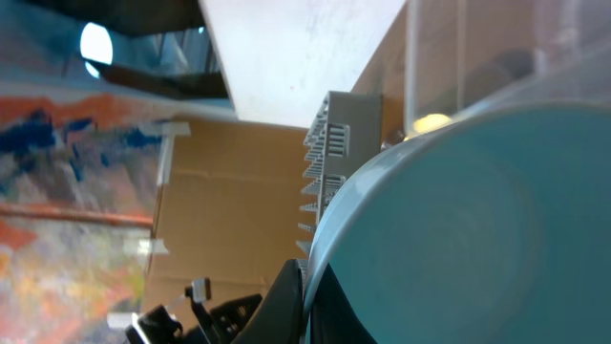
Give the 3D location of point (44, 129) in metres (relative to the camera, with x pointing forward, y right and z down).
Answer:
(1.151, -0.969, -0.154)

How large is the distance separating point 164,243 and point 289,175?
1.723 ft

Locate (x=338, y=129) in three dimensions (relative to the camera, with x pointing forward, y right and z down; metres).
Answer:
(0.566, 0.066, -0.075)

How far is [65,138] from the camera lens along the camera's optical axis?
115.5 cm

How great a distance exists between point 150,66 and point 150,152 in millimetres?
333

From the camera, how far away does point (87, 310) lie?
3.578 ft

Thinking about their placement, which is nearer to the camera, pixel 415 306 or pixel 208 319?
pixel 415 306

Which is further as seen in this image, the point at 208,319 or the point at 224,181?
the point at 224,181

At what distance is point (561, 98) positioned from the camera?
198 mm

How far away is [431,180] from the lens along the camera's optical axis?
4.47 inches

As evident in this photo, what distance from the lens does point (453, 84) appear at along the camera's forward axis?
334mm

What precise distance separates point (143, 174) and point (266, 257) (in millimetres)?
560

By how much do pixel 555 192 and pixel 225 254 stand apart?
3.690 ft

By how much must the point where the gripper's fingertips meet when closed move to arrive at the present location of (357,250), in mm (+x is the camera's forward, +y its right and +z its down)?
(25, 21, -4)

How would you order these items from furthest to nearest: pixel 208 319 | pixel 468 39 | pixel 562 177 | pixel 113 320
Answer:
pixel 113 320
pixel 208 319
pixel 468 39
pixel 562 177

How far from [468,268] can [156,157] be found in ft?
4.014

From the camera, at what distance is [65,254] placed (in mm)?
1106

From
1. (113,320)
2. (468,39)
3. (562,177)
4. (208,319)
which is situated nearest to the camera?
(562,177)

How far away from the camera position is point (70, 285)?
109.5cm

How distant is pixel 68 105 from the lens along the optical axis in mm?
1165

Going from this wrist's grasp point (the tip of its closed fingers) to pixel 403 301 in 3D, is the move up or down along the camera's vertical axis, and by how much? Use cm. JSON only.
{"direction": "down", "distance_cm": 2.0}

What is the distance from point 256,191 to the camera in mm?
1175

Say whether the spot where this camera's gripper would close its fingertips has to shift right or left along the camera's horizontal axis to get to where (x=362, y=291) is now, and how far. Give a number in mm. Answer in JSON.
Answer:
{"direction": "right", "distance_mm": 24}

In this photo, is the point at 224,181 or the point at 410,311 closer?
the point at 410,311

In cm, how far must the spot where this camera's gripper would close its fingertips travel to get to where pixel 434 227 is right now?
6.1

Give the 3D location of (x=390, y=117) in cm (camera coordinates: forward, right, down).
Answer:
(52.5, 15.0, -9.1)

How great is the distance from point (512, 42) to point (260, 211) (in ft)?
3.286
